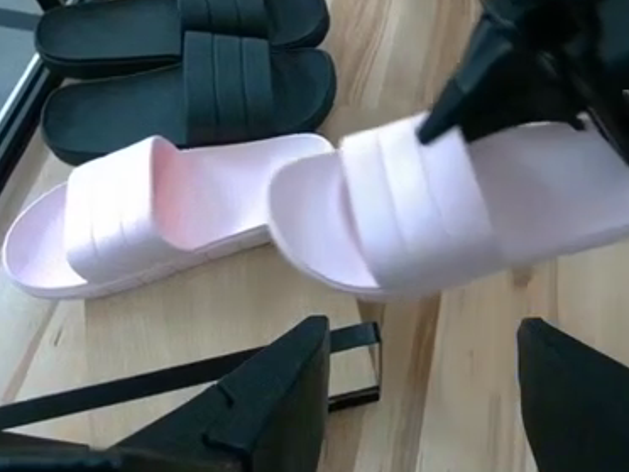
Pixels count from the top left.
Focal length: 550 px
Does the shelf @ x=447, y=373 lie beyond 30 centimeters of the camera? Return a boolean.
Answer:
True
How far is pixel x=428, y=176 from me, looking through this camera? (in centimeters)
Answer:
~26.7 centimeters
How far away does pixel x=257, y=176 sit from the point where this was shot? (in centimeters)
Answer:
~43.2 centimeters
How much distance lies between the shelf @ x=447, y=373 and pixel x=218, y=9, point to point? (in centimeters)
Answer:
~35.4 centimeters
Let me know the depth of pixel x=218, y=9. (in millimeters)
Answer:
~474 millimeters
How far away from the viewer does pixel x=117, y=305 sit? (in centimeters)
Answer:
~44.7 centimeters
